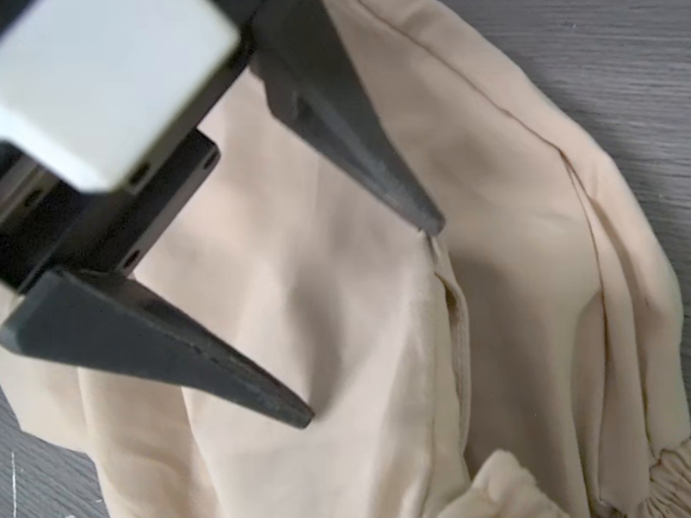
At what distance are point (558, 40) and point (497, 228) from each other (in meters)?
0.092

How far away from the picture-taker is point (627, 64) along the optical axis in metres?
0.226

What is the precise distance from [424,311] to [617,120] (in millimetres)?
123

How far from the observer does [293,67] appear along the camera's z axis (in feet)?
0.535

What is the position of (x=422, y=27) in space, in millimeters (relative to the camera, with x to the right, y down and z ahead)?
(38, -105, 279)

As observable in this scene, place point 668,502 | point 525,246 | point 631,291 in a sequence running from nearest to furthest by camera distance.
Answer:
1. point 668,502
2. point 631,291
3. point 525,246

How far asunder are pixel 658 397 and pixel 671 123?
10.4cm

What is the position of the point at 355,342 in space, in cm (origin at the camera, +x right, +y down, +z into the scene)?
(0.5, 2.6, 19.5)

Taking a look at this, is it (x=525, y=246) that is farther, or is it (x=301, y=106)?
(x=525, y=246)

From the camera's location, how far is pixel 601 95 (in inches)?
9.03

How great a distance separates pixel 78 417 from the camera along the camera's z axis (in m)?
0.323

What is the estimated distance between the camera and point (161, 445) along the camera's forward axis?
11.09 inches

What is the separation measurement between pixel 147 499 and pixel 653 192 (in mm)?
243

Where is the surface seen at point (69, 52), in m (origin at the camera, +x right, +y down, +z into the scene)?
(-0.038, -0.028, 0.093)

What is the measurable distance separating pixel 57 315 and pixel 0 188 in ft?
0.105

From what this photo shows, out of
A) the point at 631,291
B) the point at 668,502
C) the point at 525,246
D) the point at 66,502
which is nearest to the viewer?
the point at 668,502

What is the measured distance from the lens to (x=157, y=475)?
0.275m

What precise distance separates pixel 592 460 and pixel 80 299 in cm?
15.6

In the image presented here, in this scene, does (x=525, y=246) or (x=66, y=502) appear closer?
(x=525, y=246)

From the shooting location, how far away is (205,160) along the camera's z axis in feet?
0.670

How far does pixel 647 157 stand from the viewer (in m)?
0.211

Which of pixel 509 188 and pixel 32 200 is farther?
pixel 509 188

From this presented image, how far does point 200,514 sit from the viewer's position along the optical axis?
0.877ft
